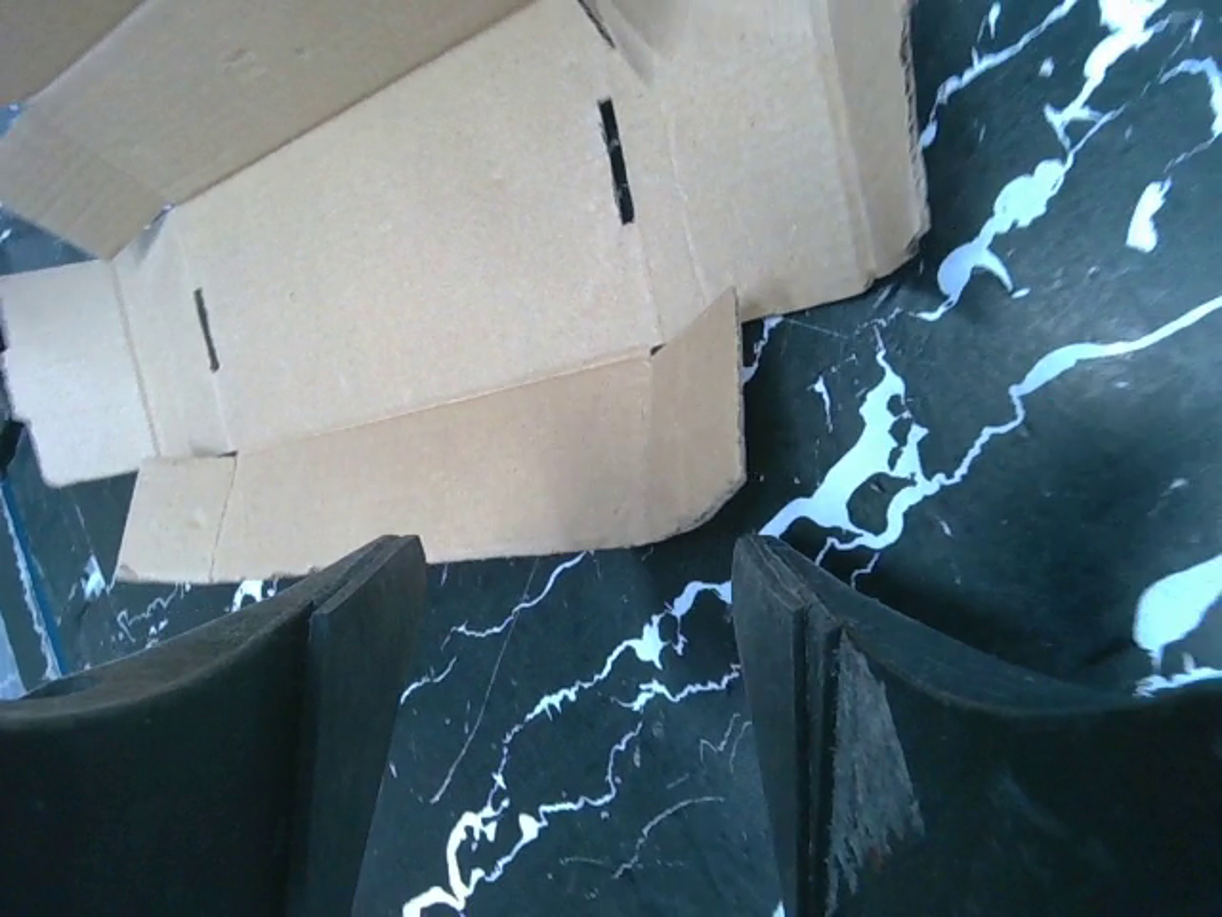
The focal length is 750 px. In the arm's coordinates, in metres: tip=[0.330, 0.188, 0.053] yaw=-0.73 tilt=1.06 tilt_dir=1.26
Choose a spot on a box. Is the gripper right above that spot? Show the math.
Box: pixel (422, 247)
Where the gripper would land: (644, 543)
Error right in the image ≈ -0.070 m
Error up in the image ≈ 0.081 m
Image right, in the arm's axes = (cos(yaw), sin(yaw)) = (cos(-0.73), sin(-0.73)) = (0.745, -0.667)
Image up, in the arm's axes = (-sin(yaw), cos(yaw)) = (0.667, 0.745)
Move = error right × image right + error up × image up = -0.070 × (0.745, -0.667) + 0.081 × (0.667, 0.745) = (0.002, 0.107) m
New position = tip + move = (0.330, 0.188) + (0.002, 0.107) = (0.332, 0.295) m
Length of the move = √(0.002² + 0.107²) = 0.107 m
Lined up (within 0.02 m)? 0.107 ≥ 0.02, so no
